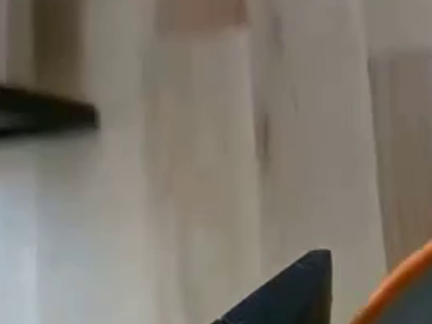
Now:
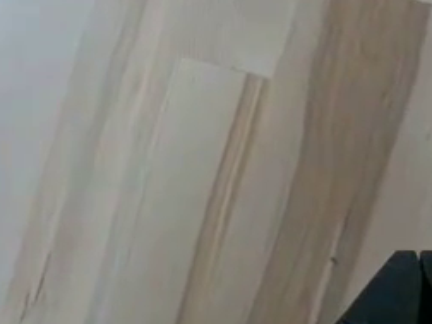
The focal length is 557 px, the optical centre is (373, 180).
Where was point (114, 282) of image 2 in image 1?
out of view
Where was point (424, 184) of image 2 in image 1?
out of view
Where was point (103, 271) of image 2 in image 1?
out of view
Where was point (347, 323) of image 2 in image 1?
on the gripper
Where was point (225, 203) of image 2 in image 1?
out of view
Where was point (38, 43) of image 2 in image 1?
out of view
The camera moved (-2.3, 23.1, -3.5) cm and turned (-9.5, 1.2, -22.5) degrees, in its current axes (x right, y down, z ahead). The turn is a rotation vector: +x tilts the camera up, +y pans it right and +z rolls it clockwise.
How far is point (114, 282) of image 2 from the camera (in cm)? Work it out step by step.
Match in image 1: out of view, so can't triangulate
Estimated depth ≈ 23.8 cm
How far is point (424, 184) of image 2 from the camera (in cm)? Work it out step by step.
Match in image 1: out of view, so can't triangulate
Estimated depth ≈ 22.4 cm
